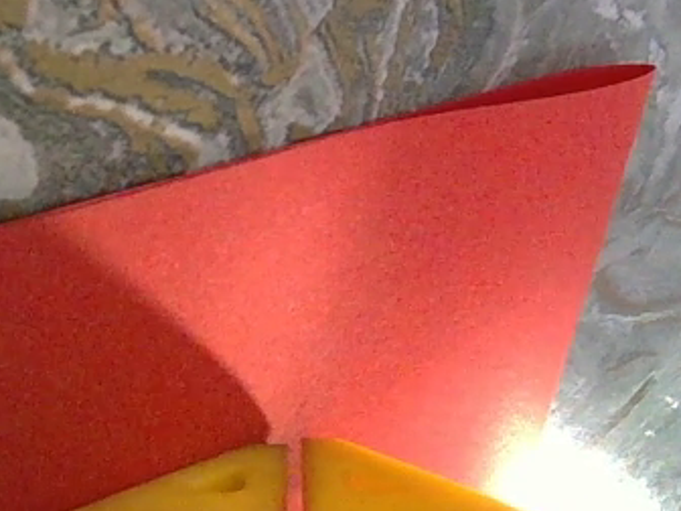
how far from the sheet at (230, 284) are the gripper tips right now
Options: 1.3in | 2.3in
1.3in
